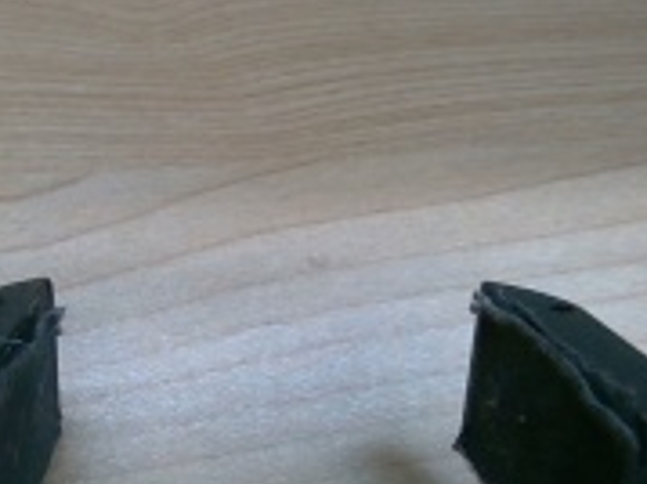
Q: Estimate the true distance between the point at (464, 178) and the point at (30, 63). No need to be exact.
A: 3 inches
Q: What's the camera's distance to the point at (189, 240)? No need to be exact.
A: 5 inches
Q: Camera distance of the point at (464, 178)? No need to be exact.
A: 6 inches
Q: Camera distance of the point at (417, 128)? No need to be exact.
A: 6 inches
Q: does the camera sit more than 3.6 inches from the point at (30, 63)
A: yes
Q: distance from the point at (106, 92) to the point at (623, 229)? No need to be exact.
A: 4 inches
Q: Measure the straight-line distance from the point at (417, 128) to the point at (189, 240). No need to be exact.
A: 2 inches
